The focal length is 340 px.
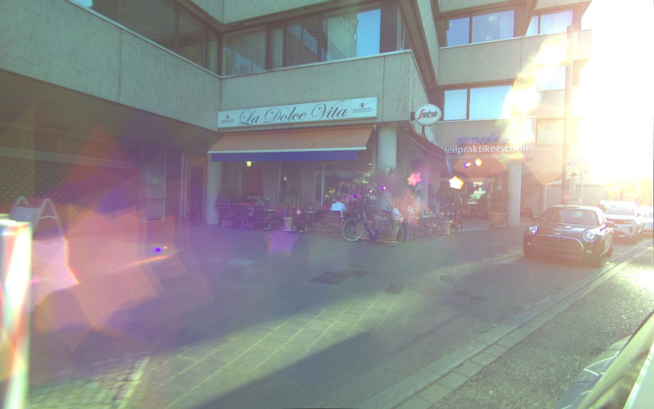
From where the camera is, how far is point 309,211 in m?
11.5

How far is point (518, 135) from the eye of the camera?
17.1 m

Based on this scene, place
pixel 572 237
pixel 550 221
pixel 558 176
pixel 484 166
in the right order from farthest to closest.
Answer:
pixel 558 176
pixel 484 166
pixel 550 221
pixel 572 237

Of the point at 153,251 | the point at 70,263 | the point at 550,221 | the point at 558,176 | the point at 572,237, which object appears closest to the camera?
the point at 70,263

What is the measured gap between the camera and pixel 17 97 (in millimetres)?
8257

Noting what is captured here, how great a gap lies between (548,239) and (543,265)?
111 centimetres

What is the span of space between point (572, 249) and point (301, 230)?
24.8 ft

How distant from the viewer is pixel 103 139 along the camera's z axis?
462 inches

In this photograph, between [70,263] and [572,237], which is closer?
[70,263]

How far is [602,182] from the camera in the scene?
35.1 metres

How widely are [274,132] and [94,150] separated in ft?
20.0

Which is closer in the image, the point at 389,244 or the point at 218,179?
the point at 389,244

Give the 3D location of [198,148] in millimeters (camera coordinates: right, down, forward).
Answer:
(-5377, -2185, 14644)

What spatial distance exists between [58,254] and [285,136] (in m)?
7.03

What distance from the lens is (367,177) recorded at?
10.3m

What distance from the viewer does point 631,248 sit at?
11.4 m

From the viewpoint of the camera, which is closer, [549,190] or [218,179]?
[218,179]

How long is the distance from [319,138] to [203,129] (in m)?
4.72

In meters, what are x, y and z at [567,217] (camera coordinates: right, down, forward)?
(6.68, 0.45, 9.21)

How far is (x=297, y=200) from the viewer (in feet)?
38.2

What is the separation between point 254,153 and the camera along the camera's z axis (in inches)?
447

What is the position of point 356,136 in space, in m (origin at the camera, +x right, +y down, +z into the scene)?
(1.02, -1.88, 10.29)

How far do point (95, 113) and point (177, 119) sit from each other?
2280mm
